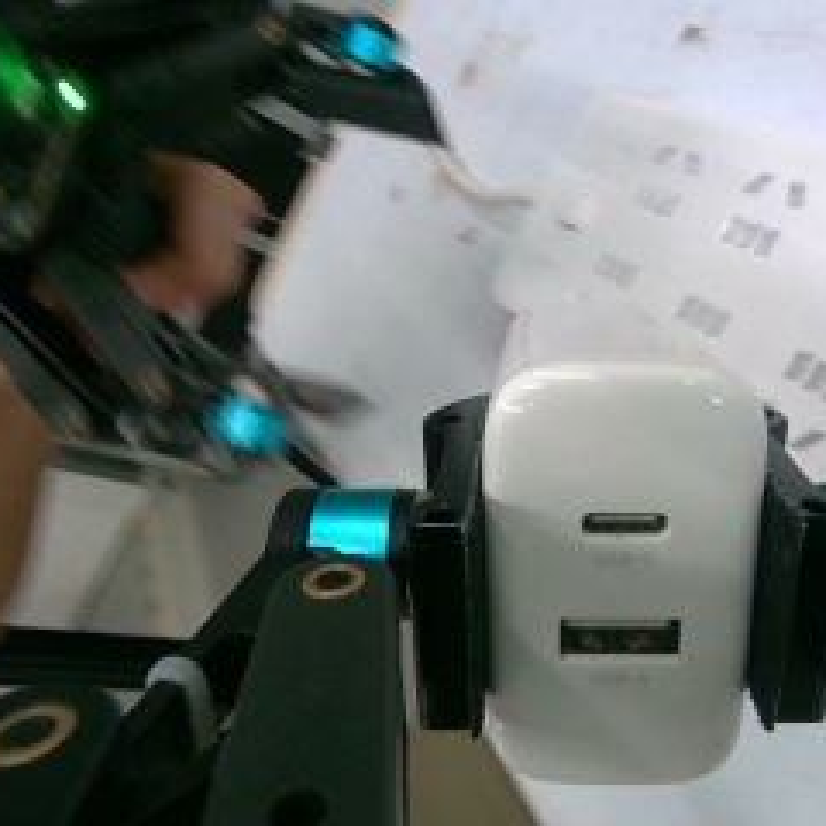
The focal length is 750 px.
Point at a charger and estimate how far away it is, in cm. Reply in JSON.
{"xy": [617, 586], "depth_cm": 8.6}
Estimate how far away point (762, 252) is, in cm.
19.9
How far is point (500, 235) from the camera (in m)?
0.345
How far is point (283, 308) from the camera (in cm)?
51.7
